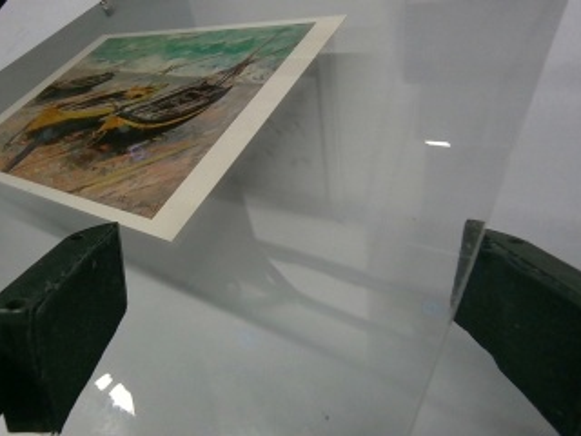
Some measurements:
Locate any sheet with one point. If something is missing from the image, reply "None".
Answer: (342, 300)
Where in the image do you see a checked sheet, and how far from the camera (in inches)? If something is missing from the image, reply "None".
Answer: None
